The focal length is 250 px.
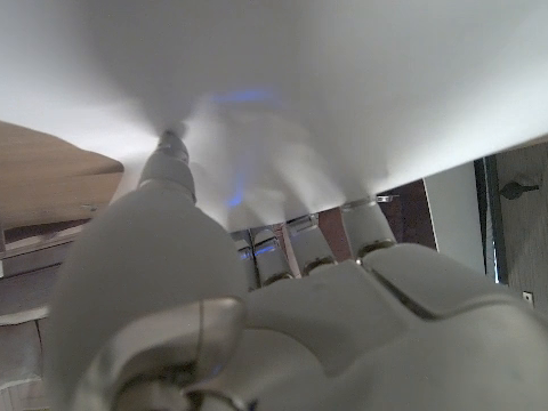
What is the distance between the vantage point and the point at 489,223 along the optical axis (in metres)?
1.77

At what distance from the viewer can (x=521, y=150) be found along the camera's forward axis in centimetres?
159.7

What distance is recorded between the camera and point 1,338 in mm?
588

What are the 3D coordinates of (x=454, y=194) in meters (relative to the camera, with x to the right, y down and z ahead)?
(1.130, -0.059, 1.790)

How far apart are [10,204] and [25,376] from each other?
0.64 m

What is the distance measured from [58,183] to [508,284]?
2206 millimetres

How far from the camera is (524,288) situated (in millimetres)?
1617

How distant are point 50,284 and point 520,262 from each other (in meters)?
2.24

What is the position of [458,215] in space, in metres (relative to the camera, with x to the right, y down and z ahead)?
(1.153, 0.062, 1.790)

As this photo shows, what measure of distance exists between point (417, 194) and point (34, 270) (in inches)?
44.42

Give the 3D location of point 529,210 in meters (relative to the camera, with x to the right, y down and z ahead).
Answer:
(1.362, 0.030, 1.576)

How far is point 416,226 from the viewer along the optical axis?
846 mm

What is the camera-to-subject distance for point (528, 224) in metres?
1.58

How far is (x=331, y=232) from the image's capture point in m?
0.79

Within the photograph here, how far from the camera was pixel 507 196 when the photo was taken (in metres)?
1.67

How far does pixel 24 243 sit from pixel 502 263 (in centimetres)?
232.8

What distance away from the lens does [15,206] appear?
0.28 metres
